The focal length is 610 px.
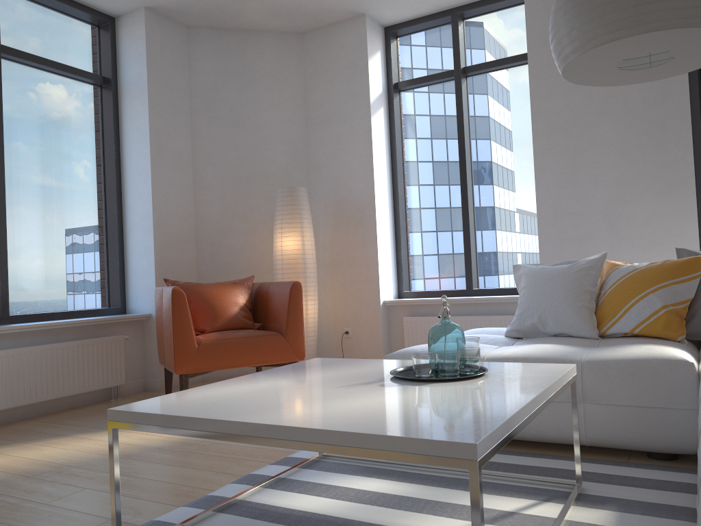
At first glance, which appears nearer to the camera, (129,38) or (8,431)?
(8,431)

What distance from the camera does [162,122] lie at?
15.9ft

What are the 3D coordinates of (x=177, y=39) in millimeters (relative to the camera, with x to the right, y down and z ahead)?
(-1436, -1857, 5043)

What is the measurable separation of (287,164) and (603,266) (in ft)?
9.73

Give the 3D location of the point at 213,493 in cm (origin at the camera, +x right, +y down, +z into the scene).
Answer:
(-51, 86, 227)

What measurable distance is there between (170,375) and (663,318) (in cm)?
319

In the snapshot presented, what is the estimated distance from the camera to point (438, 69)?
525 cm

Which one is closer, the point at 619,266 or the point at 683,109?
the point at 619,266

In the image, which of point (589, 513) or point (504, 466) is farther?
point (504, 466)

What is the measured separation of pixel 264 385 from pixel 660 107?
3354 mm

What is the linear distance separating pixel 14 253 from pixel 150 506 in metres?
2.75

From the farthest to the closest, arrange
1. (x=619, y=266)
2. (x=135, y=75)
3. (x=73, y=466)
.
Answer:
1. (x=135, y=75)
2. (x=619, y=266)
3. (x=73, y=466)

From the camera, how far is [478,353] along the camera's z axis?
2.01 metres

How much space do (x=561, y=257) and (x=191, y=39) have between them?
3498 mm

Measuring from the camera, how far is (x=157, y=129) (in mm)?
4800

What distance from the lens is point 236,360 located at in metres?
3.86

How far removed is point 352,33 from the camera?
5135 mm

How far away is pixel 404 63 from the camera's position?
5406mm

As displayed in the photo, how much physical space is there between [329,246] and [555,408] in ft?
9.87

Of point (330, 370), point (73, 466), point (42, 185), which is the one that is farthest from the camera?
point (42, 185)

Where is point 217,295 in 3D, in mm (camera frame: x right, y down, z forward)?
(-922, 225, 4203)

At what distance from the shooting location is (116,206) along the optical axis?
15.8ft

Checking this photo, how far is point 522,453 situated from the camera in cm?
257
